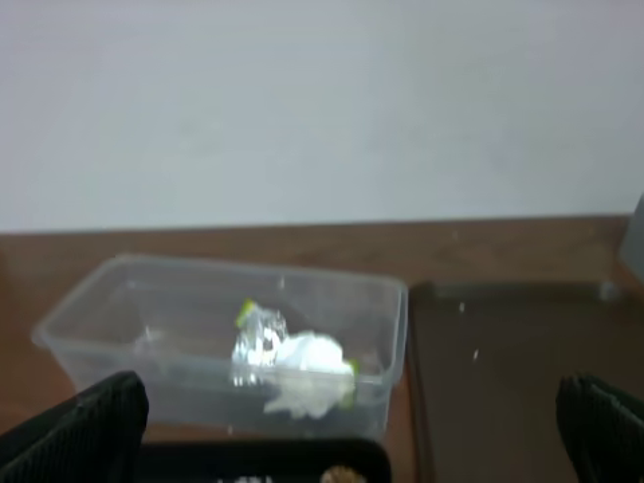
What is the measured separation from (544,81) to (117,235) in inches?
27.39

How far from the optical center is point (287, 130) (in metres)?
0.65

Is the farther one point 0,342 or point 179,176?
point 179,176

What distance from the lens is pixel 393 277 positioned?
593mm

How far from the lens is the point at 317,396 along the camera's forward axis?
348mm

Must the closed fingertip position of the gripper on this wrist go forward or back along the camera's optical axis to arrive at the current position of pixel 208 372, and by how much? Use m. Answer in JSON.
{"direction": "forward", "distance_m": 0.259}

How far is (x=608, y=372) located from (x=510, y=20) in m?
0.46

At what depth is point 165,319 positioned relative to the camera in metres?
0.51

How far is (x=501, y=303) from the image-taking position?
0.53 meters

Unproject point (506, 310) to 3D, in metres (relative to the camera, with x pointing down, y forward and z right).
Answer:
(0.086, 0.522, 0.228)

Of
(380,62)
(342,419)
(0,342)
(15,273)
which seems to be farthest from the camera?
(15,273)

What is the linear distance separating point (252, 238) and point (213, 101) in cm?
21.0

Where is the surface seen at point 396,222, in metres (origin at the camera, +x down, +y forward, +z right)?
(-0.032, 0.723, 0.125)

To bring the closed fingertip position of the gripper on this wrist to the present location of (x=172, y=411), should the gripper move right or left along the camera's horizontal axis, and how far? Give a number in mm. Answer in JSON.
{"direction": "left", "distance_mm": 142}

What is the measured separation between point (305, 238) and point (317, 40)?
28.4cm

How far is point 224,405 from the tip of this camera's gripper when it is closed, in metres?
0.32

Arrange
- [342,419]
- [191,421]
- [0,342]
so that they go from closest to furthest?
[342,419]
[191,421]
[0,342]

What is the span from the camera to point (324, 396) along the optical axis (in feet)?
1.14

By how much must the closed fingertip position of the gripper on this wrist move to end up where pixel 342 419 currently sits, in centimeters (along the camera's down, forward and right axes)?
(11.5, 26.8, 1.1)

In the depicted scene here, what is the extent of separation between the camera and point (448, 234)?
0.68 m

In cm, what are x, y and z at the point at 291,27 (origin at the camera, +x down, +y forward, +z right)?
(-28.3, 58.0, -3.9)

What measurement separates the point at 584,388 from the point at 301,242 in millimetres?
605

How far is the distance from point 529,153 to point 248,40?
17.64 inches

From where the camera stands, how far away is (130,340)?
504mm

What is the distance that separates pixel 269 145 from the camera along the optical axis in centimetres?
66.3

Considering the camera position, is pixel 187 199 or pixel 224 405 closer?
pixel 224 405
